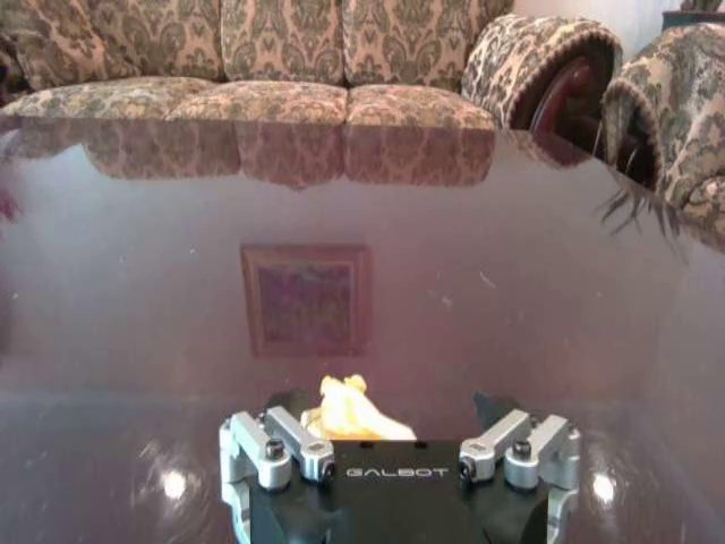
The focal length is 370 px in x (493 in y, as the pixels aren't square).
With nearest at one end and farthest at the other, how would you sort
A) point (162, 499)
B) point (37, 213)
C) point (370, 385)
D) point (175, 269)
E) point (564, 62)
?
1. point (162, 499)
2. point (370, 385)
3. point (175, 269)
4. point (37, 213)
5. point (564, 62)

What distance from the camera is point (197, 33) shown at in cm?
160.9

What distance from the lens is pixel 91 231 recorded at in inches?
16.90

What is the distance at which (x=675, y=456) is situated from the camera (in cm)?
22.5

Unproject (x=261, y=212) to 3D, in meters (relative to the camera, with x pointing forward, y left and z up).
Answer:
(0.483, 0.137, 0.064)

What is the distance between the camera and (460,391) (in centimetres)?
25.9

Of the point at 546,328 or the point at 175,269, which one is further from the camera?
the point at 175,269

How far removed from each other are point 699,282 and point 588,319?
15.9 cm

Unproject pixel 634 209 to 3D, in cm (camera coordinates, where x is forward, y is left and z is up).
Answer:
(53.2, -39.2, 7.5)

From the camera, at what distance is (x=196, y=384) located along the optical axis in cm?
25.9

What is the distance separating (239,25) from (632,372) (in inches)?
69.75

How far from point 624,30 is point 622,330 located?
7.388 feet

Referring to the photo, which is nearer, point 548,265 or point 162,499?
point 162,499

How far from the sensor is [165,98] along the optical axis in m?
1.284

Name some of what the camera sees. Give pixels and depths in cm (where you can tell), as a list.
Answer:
- scrap [352,414]
- bench [363,227]: 45.6 cm

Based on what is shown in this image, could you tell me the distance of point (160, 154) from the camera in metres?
0.654

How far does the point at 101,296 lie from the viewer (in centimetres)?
33.5

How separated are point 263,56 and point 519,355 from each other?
166.4cm
